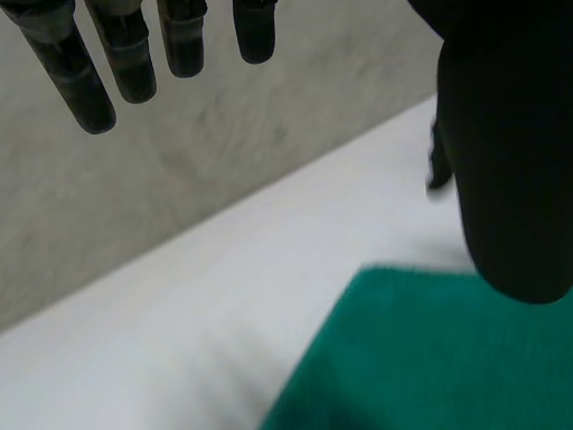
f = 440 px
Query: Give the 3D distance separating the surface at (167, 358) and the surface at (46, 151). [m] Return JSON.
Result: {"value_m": 0.370}
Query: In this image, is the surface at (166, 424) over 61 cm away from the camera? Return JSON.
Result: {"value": false}
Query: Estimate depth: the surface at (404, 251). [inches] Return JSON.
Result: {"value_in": 16.0}
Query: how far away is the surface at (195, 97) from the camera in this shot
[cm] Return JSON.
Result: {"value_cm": 67.7}
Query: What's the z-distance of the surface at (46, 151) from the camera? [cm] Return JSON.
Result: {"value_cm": 58.9}
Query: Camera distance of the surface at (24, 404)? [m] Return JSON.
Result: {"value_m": 0.399}
